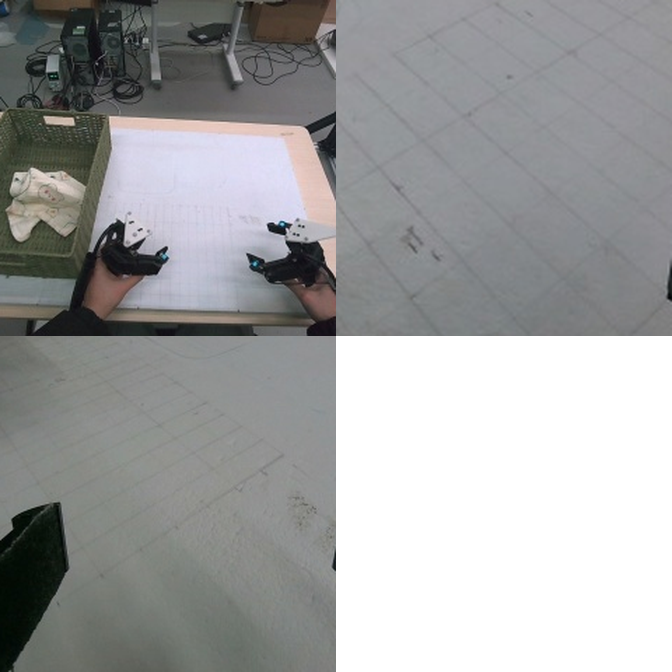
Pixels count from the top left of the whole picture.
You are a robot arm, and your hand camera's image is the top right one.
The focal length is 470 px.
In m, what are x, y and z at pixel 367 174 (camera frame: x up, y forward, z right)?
(-0.002, 0.161, -0.049)

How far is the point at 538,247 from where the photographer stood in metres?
0.149

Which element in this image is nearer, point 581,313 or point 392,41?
point 581,313

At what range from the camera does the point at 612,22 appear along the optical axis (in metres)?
0.225

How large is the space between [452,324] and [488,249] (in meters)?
0.027

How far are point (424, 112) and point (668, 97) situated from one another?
3.86 inches

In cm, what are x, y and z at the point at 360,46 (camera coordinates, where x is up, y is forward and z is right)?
(5.4, 20.4, -6.4)

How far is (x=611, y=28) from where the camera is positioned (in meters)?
0.222

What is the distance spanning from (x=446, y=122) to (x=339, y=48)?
0.066 m

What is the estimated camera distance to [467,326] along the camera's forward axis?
131 mm

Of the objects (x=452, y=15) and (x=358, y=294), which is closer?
(x=358, y=294)

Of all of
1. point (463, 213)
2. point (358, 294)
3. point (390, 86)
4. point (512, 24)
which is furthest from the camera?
point (512, 24)

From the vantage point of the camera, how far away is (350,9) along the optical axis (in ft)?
0.723

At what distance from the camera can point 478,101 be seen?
18.8cm

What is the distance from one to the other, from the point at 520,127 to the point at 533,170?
0.021 m

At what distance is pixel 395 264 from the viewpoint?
14.1 cm

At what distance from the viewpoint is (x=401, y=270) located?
0.459ft
